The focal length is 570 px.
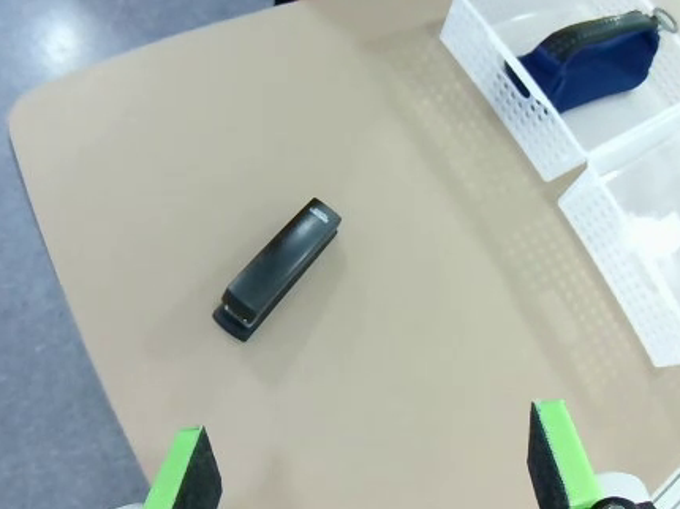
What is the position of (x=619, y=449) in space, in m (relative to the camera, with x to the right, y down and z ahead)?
(0.256, 0.176, 0.460)

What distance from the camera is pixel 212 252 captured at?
0.443 m

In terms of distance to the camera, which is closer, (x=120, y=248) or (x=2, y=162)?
(x=120, y=248)

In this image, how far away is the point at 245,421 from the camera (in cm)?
40.2

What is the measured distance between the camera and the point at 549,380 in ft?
1.537

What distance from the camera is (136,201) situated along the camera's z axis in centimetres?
44.3

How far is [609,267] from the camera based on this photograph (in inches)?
19.93

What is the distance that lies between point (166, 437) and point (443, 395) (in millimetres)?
215

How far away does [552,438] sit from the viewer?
113 millimetres

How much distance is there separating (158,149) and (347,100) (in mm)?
179

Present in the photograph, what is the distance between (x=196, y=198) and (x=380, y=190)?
6.20 inches

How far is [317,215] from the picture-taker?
1.404 ft

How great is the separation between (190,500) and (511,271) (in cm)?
42.9

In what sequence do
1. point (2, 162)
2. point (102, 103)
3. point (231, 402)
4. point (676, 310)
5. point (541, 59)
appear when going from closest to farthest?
1. point (231, 402)
2. point (676, 310)
3. point (102, 103)
4. point (541, 59)
5. point (2, 162)

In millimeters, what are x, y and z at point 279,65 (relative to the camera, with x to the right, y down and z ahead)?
(-57, -180, 523)

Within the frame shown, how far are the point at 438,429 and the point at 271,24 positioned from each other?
0.409 meters

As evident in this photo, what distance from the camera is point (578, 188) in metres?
0.496

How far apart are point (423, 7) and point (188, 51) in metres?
0.265

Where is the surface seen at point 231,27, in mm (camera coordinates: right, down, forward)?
(-105, -224, 528)

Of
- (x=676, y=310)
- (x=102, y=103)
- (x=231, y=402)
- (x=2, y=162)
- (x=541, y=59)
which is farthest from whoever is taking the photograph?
(x=2, y=162)

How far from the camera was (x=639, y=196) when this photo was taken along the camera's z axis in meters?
0.569

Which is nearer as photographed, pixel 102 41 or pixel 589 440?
pixel 589 440
